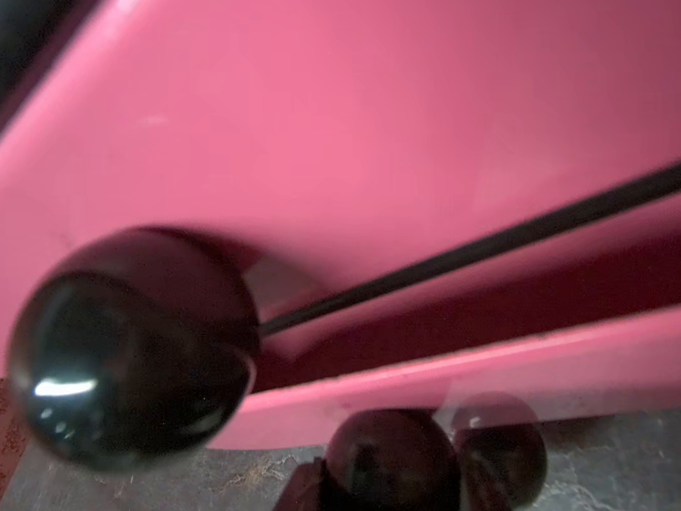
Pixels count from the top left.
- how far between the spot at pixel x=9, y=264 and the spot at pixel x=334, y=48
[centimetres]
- 6.1 cm.
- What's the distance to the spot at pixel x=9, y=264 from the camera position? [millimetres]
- 71 mm.
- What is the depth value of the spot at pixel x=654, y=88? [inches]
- 1.5 in.
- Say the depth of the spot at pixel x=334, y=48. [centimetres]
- 3.9 cm.
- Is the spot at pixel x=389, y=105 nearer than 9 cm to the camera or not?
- Yes.
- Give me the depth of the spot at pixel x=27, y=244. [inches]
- 2.6 in.
